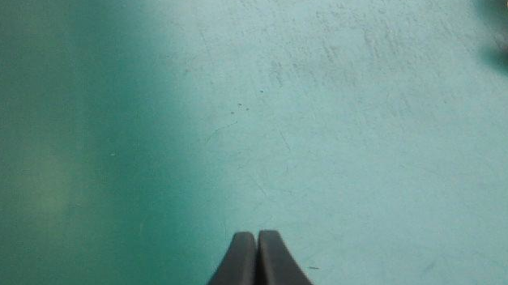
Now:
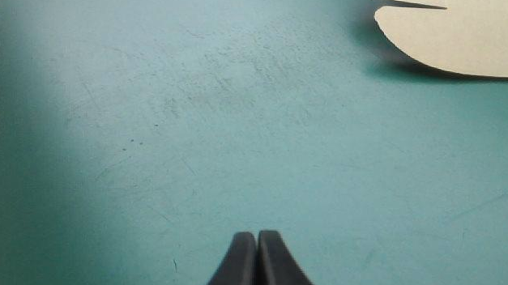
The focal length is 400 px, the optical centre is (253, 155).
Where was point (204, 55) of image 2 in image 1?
[316, 12]
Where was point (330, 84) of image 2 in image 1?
[438, 72]
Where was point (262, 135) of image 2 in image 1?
[358, 122]
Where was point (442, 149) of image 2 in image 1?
out of view
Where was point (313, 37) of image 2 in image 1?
[434, 6]
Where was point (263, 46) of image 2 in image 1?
[378, 10]
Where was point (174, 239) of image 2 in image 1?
[267, 211]
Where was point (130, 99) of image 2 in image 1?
[241, 57]
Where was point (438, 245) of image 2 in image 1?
[494, 270]
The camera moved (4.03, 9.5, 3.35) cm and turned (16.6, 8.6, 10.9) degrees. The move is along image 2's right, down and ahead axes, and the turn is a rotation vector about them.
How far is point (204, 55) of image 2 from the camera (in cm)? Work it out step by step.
Match in image 1: (316, 12)
Lens distortion: small
With the camera's turn undone = (316, 12) rotated by (-16.6, -8.6, -10.9) degrees = (238, 131)
Shift in y = 131 - 55 = 76 px
Pixels from centre = 131 - 155 = -24 px
Depth = (focal length * move down - pixels from centre * move ahead) / shift = (400 * 9.5 - (-24) * 3.35) / 76 = (3800 - (-80.4)) / 76 = 3880.4 / 76 = 51.1 cm
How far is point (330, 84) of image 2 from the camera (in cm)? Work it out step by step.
Match in image 1: (438, 72)
Lens distortion: small
With the camera's turn undone = (438, 72) rotated by (-16.6, -8.6, -10.9) degrees = (359, 165)
Shift in y = 165 - 84 = 81 px
Pixels from centre = 165 - 155 = 10 px
Depth = (focal length * move down - pixels from centre * move ahead) / shift = (400 * 9.5 - 10 * 3.35) / 81 = (3800 - 33.5) / 81 = 3766.5 / 81 = 46.5 cm
